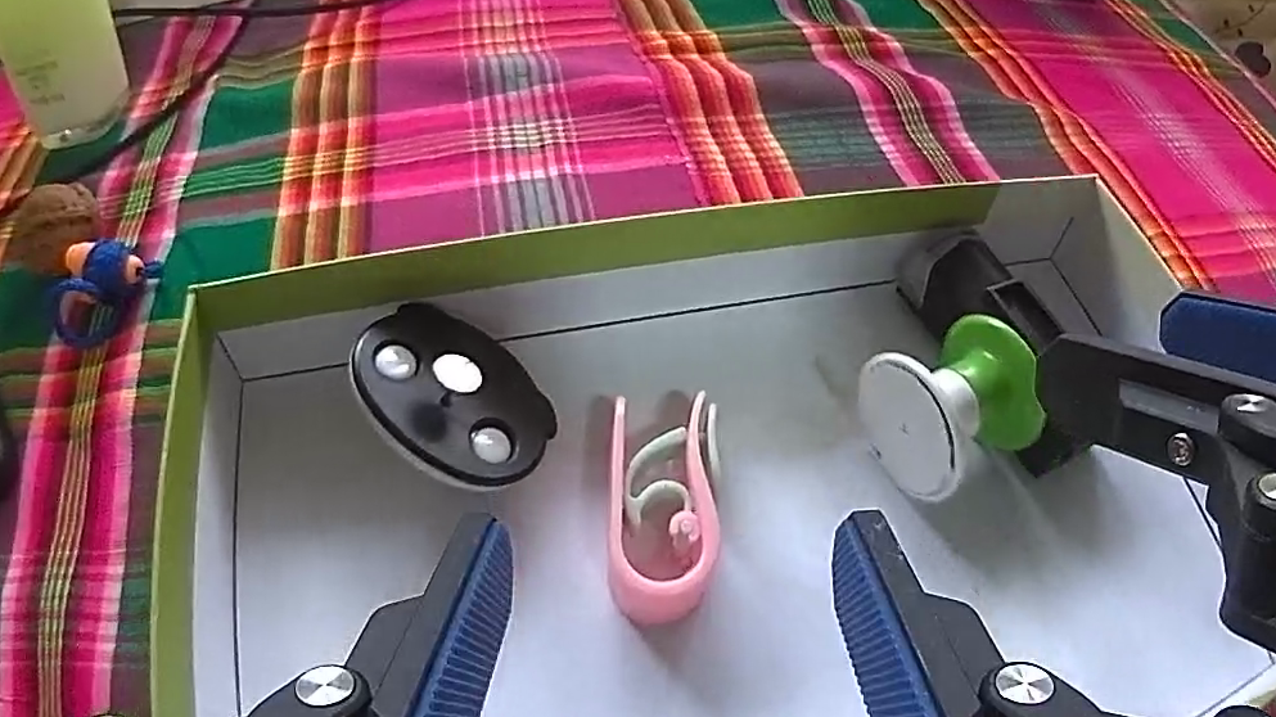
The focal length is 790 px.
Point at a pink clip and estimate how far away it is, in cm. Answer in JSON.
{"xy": [645, 595], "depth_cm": 14.0}
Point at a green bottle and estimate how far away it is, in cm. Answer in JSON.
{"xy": [75, 57], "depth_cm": 21.4}
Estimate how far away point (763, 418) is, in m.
0.186
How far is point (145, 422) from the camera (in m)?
0.168
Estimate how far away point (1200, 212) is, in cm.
25.8
